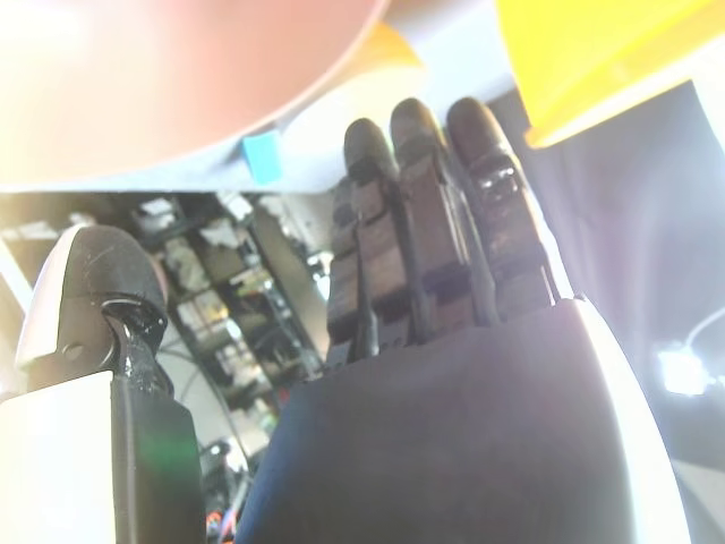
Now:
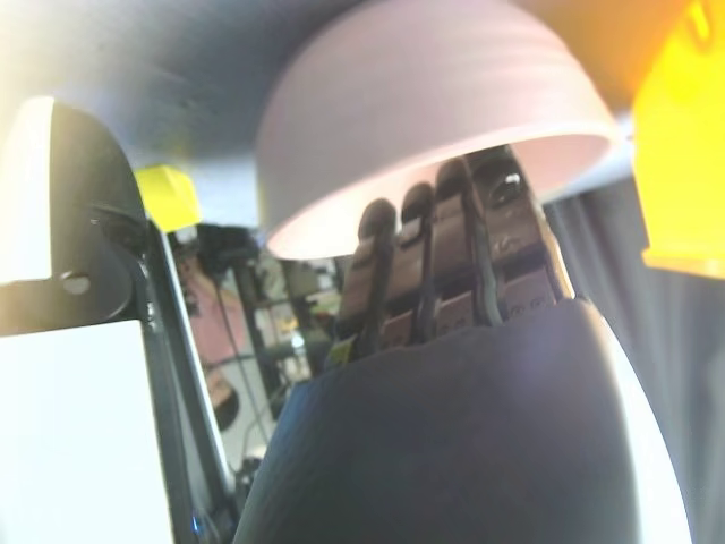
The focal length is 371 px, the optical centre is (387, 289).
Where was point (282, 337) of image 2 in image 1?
[215, 327]
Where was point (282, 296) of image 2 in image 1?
[203, 284]
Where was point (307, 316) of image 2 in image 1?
[236, 300]
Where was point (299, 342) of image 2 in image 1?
[235, 329]
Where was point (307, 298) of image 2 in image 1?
[231, 281]
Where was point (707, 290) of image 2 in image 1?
[606, 188]
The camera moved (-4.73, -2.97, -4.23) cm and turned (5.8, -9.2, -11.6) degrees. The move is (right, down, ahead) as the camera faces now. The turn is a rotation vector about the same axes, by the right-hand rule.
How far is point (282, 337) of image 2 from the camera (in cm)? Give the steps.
Match in image 1: (215, 327)
Lens distortion: small
With the camera's turn undone = (215, 327) rotated by (-5.8, 9.2, 11.6) degrees = (274, 334)
Disparity in x = 274 - 282 = -8 px, too small to triangulate
Depth by eye: about 279.5 cm
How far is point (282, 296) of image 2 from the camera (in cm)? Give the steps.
Match in image 1: (203, 284)
Lens distortion: small
With the camera's turn undone = (203, 284) rotated by (-5.8, 9.2, 11.6) degrees = (273, 292)
Disparity in x = 273 - 282 = -9 px, too small to triangulate
Depth by eye: about 278.8 cm
